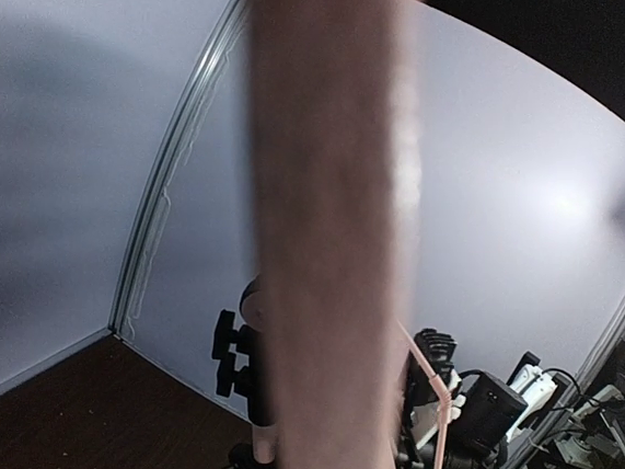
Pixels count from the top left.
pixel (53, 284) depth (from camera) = 56 centimetres.
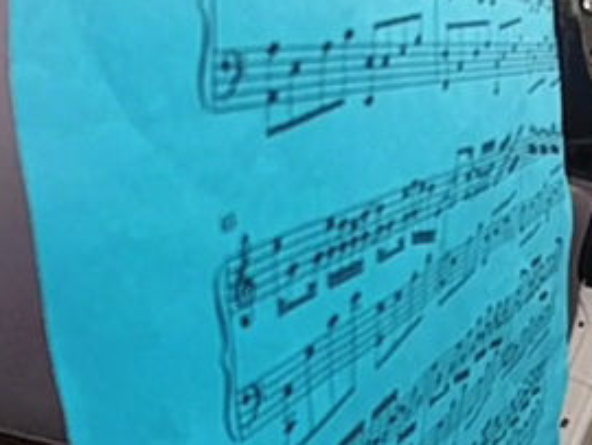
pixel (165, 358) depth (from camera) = 7 centimetres.
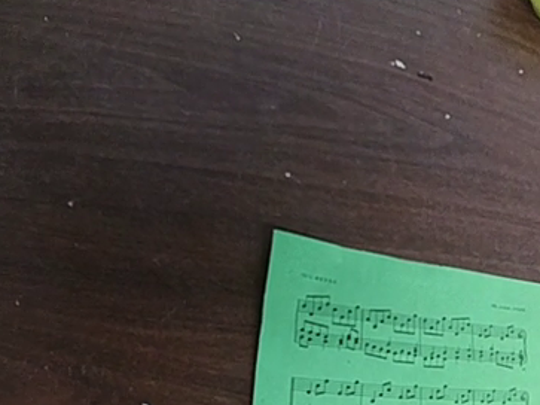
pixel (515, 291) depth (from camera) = 32 centimetres.
